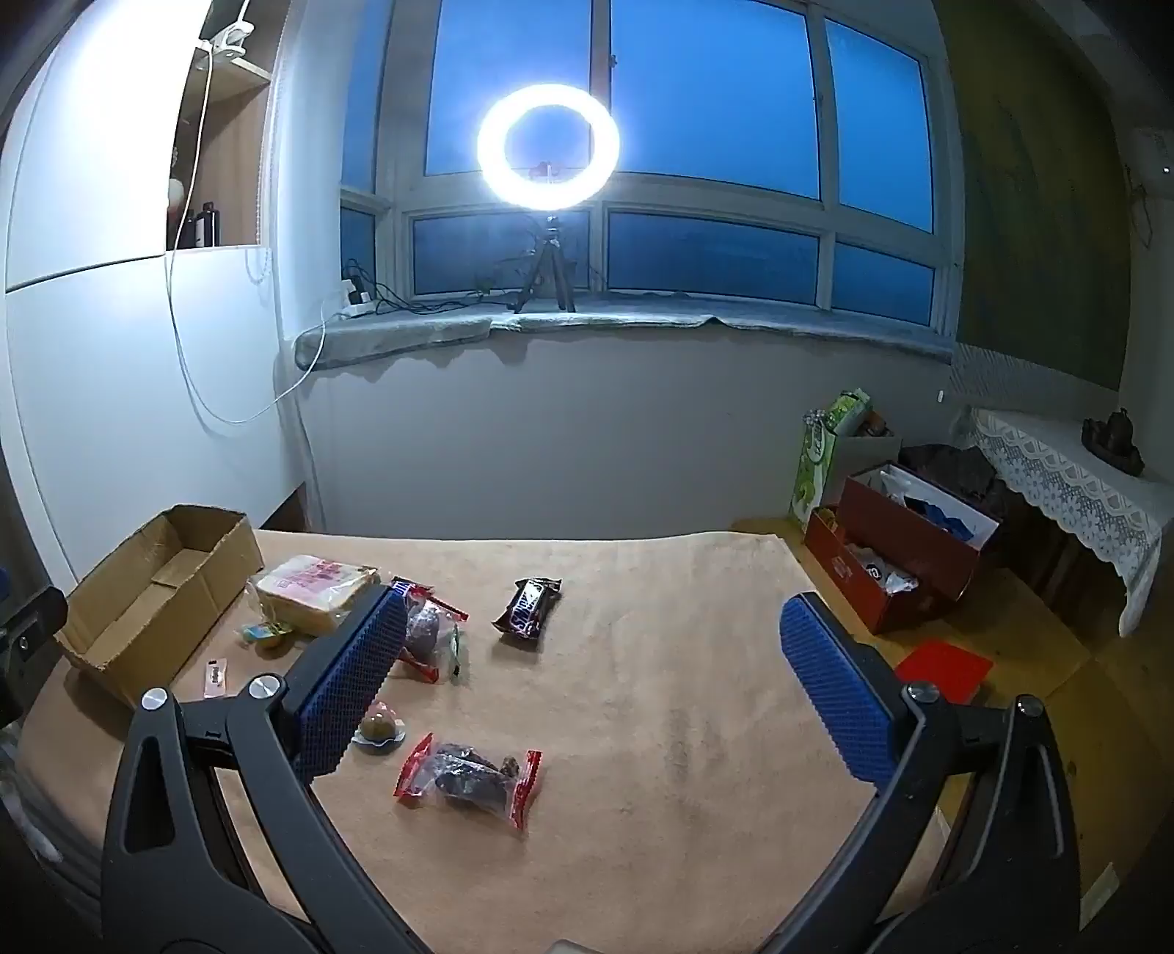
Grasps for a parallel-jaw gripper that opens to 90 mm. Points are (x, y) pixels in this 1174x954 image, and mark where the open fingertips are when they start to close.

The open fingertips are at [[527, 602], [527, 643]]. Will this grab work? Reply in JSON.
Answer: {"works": false, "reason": "finger_hits_object"}

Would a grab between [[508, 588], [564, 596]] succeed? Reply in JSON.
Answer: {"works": true}

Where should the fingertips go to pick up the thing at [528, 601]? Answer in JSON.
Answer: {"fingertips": [[496, 602], [567, 617]]}

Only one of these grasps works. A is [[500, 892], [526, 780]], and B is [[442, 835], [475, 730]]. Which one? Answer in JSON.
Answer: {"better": "B", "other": "finger_hits_object"}

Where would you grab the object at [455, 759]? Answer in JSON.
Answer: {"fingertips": [[451, 820], [477, 745]]}

